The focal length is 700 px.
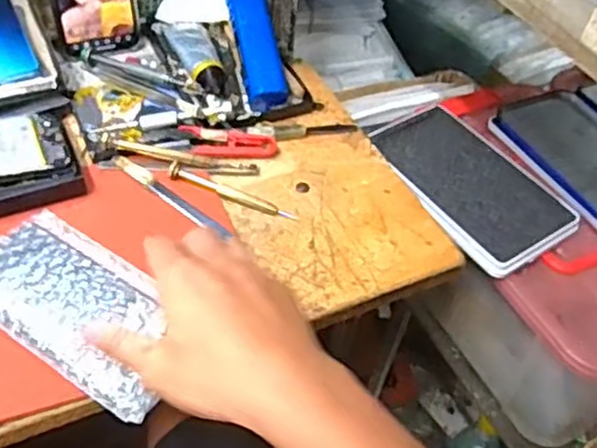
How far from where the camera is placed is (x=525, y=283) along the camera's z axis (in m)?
0.573

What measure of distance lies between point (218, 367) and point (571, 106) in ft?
1.640

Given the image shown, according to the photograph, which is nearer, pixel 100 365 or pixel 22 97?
pixel 100 365

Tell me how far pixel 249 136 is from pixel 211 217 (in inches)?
3.55

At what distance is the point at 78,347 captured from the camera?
44.4 centimetres

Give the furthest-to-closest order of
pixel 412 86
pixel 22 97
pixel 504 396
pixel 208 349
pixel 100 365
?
pixel 412 86
pixel 504 396
pixel 22 97
pixel 100 365
pixel 208 349

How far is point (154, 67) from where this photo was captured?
25.41 inches

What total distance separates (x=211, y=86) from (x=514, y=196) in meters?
0.285

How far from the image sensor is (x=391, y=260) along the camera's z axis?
0.537 metres

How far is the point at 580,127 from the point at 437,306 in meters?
0.220

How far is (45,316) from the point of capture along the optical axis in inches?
18.08

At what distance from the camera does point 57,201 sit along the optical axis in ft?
1.749

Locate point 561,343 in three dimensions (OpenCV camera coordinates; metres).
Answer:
(0.201, 0.091, 0.544)

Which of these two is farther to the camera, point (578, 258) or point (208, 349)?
point (578, 258)

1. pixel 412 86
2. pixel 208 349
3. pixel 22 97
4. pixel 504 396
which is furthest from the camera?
pixel 412 86

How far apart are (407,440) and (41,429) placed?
23.4 cm

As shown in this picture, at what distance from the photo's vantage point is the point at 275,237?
1.785 feet

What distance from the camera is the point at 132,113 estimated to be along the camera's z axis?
0.613 metres

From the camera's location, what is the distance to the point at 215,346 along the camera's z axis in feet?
1.140

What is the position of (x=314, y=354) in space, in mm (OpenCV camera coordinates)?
(8, 67, 361)

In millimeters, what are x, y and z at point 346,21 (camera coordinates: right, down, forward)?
(60, -257, 892)

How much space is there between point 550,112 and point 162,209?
394mm

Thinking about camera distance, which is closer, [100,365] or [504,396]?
[100,365]
